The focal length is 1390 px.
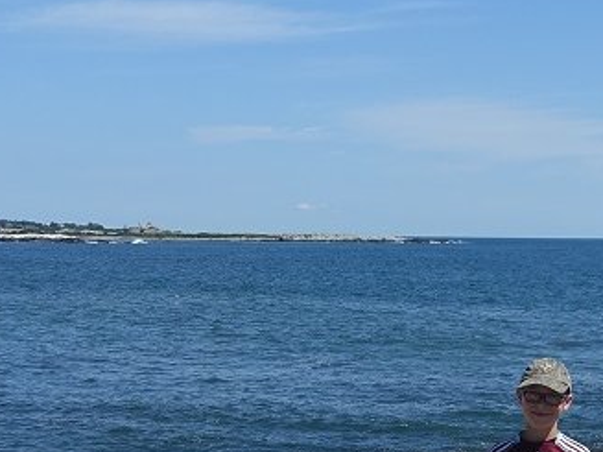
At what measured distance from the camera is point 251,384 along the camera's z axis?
32.6m

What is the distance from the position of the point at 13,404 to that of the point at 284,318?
26490 millimetres

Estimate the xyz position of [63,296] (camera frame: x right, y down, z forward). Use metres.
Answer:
(-11.43, 3.59, 74.92)

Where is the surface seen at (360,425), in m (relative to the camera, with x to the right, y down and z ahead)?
(1.10, 3.65, 25.85)

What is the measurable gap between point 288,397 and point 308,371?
16.7ft

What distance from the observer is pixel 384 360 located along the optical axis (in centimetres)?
3767

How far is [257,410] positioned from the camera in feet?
92.4

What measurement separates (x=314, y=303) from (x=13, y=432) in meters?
41.2

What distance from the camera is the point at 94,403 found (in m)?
29.4

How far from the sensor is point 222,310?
201 ft

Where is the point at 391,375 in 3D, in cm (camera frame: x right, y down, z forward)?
(220, 362, 3401)

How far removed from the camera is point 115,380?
110ft

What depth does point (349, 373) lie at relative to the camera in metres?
34.6

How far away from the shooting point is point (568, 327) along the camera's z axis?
5049cm

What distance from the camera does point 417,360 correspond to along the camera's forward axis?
124 feet
